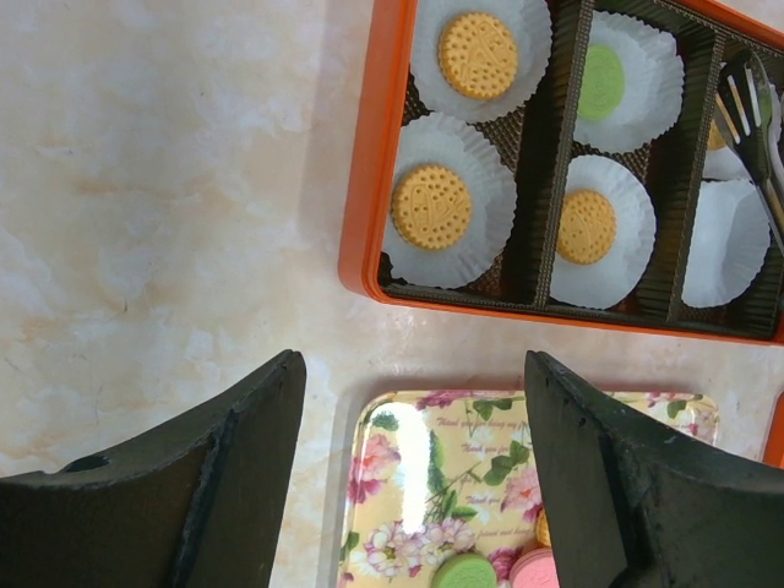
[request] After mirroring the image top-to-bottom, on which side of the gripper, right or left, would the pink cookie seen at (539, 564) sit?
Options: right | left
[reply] right
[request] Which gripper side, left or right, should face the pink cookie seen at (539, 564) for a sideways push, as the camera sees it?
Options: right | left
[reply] right
